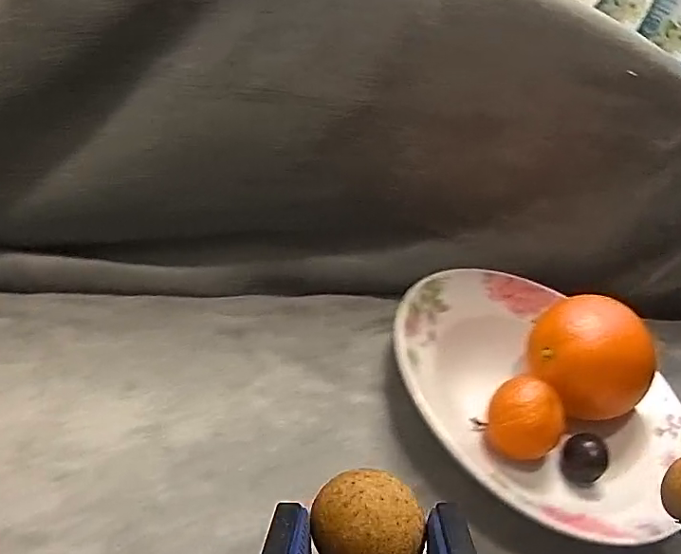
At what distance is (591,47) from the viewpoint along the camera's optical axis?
274mm

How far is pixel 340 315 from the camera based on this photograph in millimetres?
303

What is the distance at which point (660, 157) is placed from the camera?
335mm

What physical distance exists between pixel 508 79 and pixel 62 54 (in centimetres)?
20.2

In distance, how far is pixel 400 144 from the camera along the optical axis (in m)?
0.28

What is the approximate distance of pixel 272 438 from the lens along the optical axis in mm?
223

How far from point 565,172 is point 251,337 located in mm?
202

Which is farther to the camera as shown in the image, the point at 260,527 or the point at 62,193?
the point at 62,193

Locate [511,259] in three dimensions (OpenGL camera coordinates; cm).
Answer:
(10.6, 1.3, -35.4)

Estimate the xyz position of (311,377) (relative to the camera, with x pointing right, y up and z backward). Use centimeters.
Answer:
(-1.3, -4.5, -25.9)

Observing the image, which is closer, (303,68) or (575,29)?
(303,68)

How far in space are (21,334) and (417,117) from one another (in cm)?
20.2

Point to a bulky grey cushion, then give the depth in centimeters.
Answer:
[97,72], 21.0 centimeters

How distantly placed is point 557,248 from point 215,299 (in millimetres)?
215

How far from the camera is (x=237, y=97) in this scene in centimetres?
23.5

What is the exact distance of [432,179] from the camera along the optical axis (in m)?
0.30

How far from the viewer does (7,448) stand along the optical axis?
180 mm

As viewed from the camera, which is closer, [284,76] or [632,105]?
[284,76]
